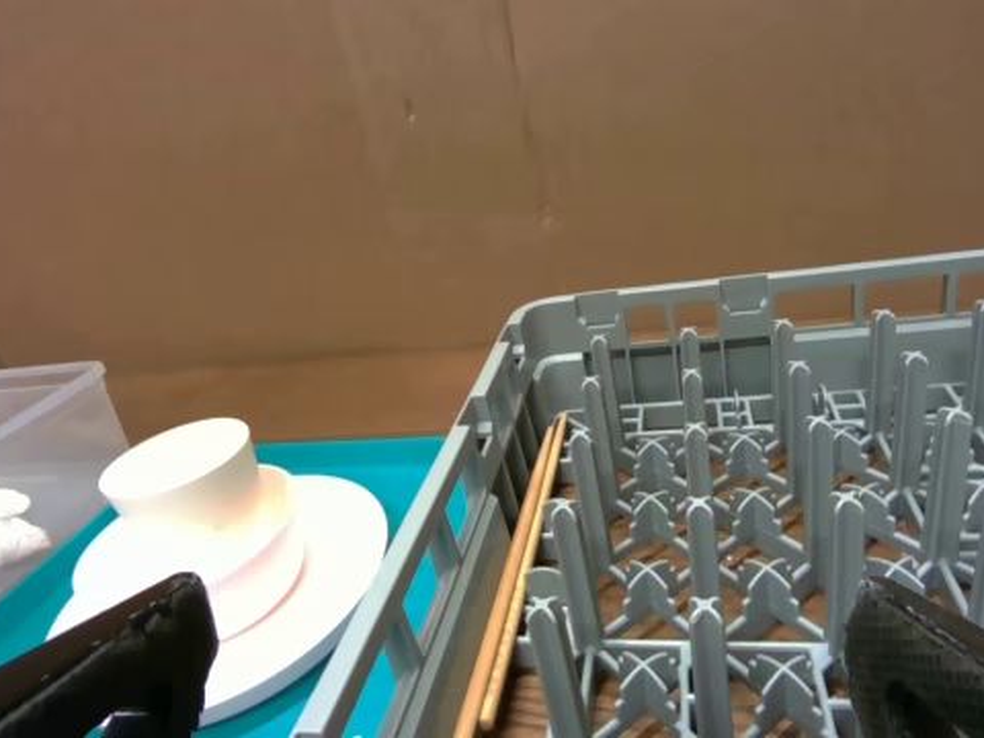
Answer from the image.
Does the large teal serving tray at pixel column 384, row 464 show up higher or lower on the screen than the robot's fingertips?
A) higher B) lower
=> A
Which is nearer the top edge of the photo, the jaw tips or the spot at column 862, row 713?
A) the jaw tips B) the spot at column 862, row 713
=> A
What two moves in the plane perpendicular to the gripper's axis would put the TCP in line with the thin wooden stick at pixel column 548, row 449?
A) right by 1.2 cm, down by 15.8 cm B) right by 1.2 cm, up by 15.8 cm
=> A
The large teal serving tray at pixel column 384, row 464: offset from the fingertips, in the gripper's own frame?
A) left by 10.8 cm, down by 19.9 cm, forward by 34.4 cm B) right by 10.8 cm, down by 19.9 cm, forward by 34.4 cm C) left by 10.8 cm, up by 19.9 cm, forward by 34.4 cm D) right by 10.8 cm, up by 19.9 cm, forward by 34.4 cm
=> A
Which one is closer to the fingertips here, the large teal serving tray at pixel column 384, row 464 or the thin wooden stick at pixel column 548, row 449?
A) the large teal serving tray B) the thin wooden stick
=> B
